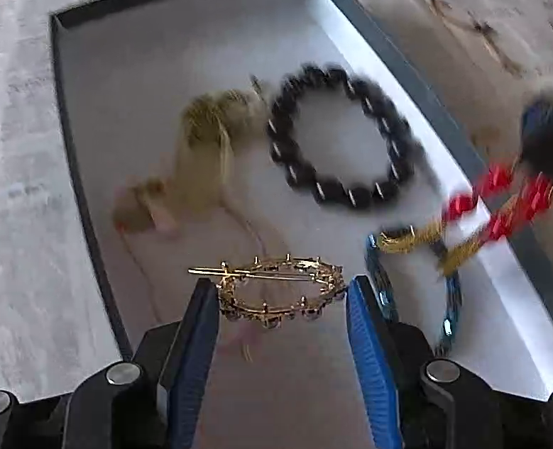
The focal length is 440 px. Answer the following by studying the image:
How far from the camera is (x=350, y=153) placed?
0.222 meters

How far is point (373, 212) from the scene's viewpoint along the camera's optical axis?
0.209 meters

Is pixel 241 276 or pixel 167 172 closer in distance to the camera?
pixel 241 276

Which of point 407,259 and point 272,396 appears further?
point 407,259

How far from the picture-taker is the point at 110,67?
0.763ft

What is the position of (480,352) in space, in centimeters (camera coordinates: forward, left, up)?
(18.4, -9.5, -6.2)

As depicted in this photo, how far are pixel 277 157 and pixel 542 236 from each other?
156mm

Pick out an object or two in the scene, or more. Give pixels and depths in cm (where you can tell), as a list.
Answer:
- gold spiky ring bracelet (285, 271)
- black bead bracelet (342, 147)
- blue bead bracelet (452, 296)
- open box (422, 93): 20.5 cm

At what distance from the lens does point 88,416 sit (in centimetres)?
6.7

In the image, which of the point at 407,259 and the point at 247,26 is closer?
the point at 407,259

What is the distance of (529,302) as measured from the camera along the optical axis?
0.180 metres

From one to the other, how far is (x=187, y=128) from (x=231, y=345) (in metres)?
0.110

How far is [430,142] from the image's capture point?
0.696 ft

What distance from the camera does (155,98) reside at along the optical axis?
22.8 cm

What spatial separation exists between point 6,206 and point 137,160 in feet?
0.249

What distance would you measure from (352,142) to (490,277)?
10.1 cm

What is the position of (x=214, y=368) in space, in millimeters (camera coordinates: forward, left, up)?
(173, 25, -60)

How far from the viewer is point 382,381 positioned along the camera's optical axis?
82mm
